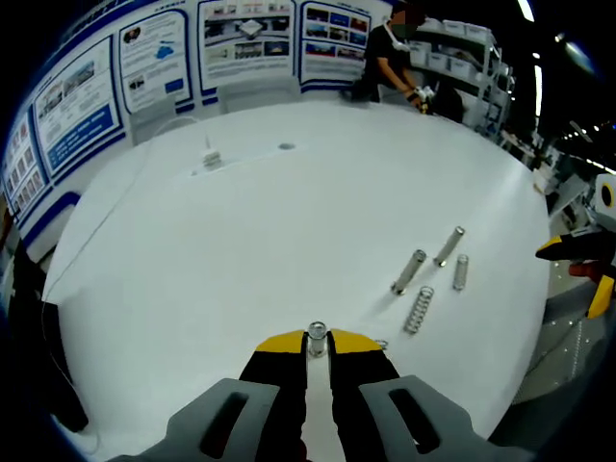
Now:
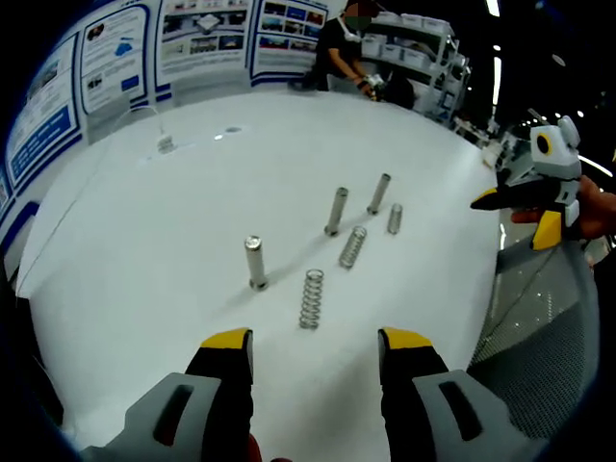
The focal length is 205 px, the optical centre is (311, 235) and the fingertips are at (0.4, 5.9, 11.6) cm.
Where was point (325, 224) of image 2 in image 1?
[393, 282]
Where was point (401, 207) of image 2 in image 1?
[467, 257]
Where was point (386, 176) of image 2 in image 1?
[458, 231]
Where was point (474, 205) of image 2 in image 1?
[539, 254]
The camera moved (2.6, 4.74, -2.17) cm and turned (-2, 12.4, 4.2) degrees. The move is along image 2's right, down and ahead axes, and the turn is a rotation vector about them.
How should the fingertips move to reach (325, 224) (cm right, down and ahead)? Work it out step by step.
Same point in image 1: (393, 282)
Lens distortion: small
With the camera's turn undone = (393, 282) rotated by (2, -12.4, -4.2) degrees = (347, 268)
Disparity in y = 268 - 224 = 44 px
Pixels from centre = 268 - 235 = 33 px
Depth = (focal length * move down - pixels from centre * move ahead) / disparity = (205 * 4.74 - 33 * (-2.17)) / 44 = (971.7 - (-71.61)) / 44 = 1043.31 / 44 = 23.7 cm
Right of the camera = (x - centre x) * depth / focal length = (325 - 311) * 23.7 / 205 = 1.6 cm
Down from the camera = (y - centre y) * depth / focal length = (224 - 235) * 23.7 / 205 = -1.3 cm
From the fingertips = (right, down, depth) - fingertips = (1.6, -1.3, 23.7) - (0.4, 5.9, 11.6) = (1.2, -7.2, 12.1) cm
Between the fingers? no
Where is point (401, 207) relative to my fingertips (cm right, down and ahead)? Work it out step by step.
Same point in image 1: (467, 257)
Lens distortion: too large to triangulate
Estimated depth ~ 26.7 cm
Right of the camera ~ 12.7 cm
Down from the camera ~ -4.0 cm
From the fingertips = (right, down, depth) - fingertips = (12.7, -4.0, 26.7) - (0.4, 5.9, 11.6) = (12.3, -9.9, 15.1) cm
Between the fingers? no
